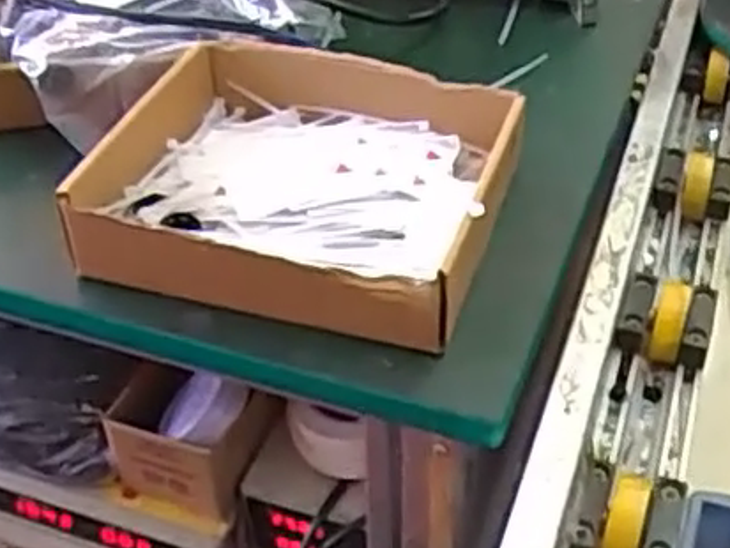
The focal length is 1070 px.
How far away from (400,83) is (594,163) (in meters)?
0.142

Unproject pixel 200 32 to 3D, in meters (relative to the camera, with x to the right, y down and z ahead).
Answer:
(-0.107, -0.161, 0.713)

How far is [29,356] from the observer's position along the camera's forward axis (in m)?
0.798

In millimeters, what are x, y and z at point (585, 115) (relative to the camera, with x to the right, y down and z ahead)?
(160, -114, 748)

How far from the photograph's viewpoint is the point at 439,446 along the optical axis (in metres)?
0.591

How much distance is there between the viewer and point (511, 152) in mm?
611

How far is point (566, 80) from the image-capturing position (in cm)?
77.9

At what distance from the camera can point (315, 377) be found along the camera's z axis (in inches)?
21.65

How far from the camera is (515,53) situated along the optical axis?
30.70 inches

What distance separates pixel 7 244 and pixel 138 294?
0.145m

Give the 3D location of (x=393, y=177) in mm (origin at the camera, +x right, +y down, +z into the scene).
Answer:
(19, -59, 647)

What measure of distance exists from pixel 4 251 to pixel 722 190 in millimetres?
473

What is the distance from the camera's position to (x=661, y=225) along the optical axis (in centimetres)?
71.6

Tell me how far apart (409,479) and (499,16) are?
0.385 m

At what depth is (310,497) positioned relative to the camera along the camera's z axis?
758mm

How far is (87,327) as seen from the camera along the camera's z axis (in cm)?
59.6
